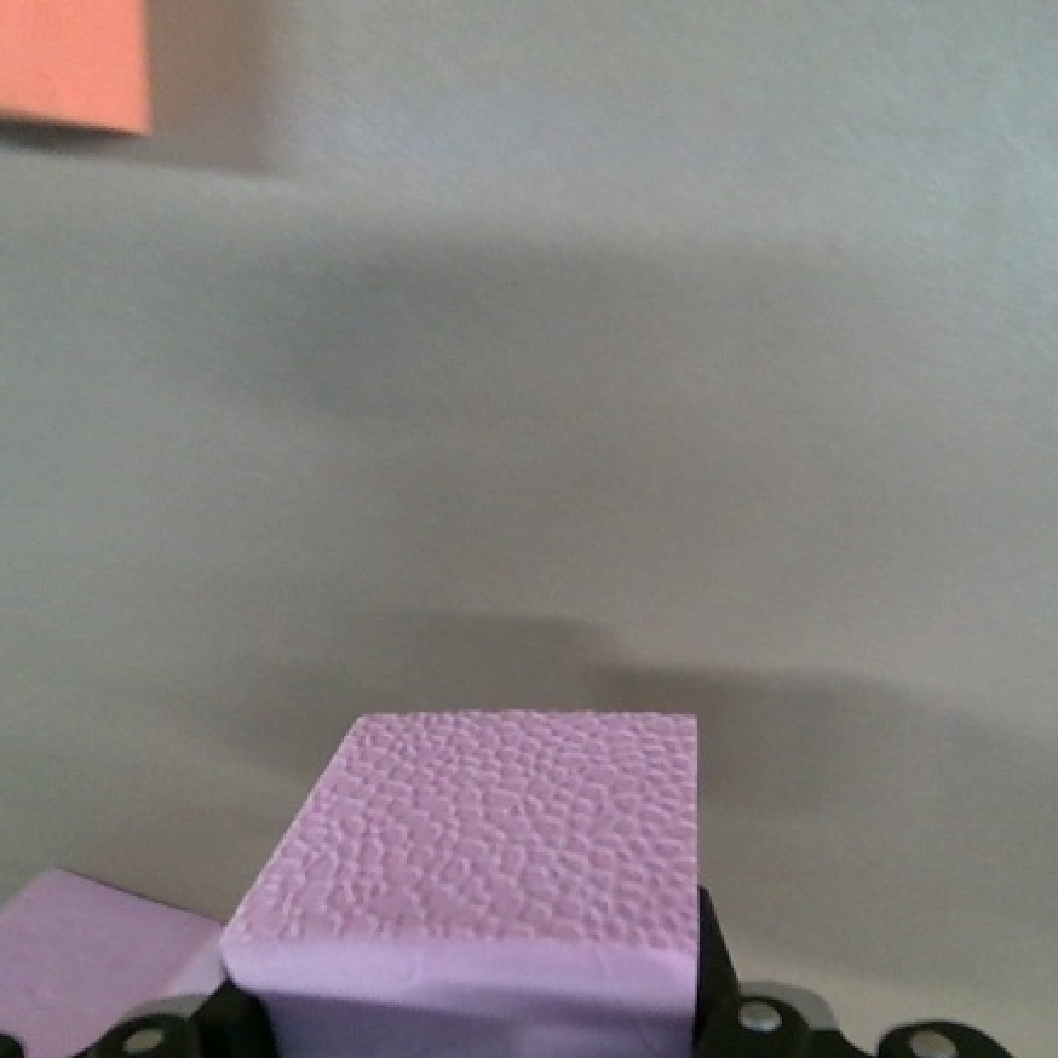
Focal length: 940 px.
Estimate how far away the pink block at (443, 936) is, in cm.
11.7
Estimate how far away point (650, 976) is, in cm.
11.2
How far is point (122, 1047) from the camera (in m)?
0.110
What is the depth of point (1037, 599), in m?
0.190
